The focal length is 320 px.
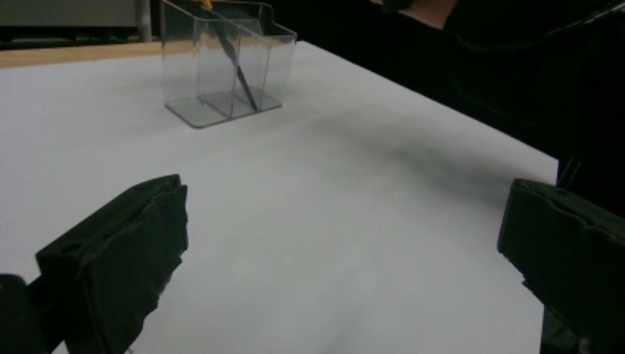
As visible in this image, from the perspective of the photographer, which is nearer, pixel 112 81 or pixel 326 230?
pixel 326 230

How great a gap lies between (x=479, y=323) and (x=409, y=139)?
24.4 centimetres

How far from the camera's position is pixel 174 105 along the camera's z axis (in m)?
0.317

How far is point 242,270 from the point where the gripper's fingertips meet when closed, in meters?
0.112

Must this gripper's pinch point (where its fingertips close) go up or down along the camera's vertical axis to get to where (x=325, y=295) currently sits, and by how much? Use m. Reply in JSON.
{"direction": "down", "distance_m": 0.066}

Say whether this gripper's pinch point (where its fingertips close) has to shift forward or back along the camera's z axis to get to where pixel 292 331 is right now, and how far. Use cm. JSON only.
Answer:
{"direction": "forward", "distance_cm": 6.2}

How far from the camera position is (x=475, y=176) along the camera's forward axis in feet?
1.229

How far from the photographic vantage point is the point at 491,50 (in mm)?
274

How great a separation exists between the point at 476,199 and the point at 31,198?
14.72 inches

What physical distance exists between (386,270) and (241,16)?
29.7cm

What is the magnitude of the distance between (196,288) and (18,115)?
0.744 ft

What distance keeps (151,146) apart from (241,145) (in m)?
0.078

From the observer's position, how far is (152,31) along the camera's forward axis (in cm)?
156.1

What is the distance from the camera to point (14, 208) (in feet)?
0.635

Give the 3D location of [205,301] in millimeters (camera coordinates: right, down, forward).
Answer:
(-59, 69, 177)

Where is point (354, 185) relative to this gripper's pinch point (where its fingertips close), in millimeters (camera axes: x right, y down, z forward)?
(30, 0, 187)

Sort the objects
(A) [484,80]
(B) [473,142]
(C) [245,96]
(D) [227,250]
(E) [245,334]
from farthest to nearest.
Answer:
1. (B) [473,142]
2. (C) [245,96]
3. (A) [484,80]
4. (D) [227,250]
5. (E) [245,334]

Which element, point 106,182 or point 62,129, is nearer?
point 106,182

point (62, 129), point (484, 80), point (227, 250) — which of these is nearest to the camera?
point (227, 250)

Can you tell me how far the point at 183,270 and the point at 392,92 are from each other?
0.455 m

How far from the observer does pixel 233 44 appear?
28.8 centimetres

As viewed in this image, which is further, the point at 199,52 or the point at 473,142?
the point at 473,142

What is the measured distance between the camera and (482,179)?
0.373 metres

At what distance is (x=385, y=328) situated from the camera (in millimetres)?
191

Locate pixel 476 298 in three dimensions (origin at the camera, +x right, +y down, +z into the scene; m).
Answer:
(0.117, 0.087, 0.227)

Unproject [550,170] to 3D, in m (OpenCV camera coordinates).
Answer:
(0.333, -0.010, 0.444)

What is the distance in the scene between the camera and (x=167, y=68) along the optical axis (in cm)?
30.4
